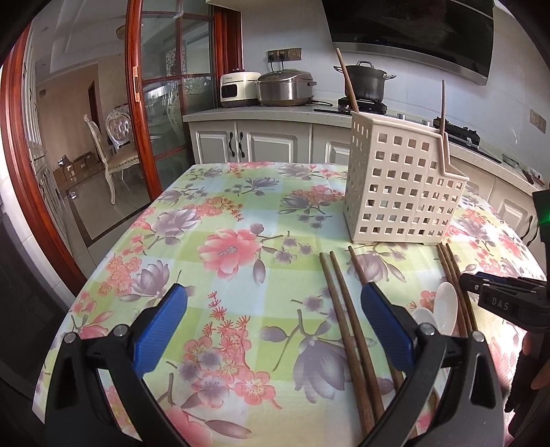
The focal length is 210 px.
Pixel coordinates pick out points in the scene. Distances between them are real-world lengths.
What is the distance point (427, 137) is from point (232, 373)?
0.272 m

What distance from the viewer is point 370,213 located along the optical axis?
21.8 cm

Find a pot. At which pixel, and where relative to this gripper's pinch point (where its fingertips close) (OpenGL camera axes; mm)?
(366, 79), offset (394, 658, -548)

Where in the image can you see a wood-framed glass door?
(138, 103)

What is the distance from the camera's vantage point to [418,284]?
0.188 metres

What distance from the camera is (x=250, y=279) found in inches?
8.30

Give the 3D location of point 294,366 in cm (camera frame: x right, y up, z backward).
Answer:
(1.6, -10.7, -13.7)

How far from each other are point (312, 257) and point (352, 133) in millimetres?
158

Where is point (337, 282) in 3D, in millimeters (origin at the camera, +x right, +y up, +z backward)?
(65, -56, -203)

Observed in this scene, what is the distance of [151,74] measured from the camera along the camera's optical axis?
859 mm

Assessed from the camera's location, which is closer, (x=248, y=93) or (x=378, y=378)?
(x=378, y=378)

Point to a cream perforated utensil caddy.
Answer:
[402,186]

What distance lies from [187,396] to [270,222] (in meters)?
0.232

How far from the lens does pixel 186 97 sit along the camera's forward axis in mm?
1164

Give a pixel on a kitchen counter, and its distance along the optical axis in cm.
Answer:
(275, 112), 76.3 cm

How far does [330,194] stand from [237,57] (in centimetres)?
151.6

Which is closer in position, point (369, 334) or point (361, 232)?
point (369, 334)

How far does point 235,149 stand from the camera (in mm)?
1000

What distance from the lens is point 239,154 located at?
1.006 metres

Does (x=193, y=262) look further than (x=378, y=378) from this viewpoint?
Yes

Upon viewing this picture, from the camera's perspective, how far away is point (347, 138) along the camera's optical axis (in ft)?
2.261
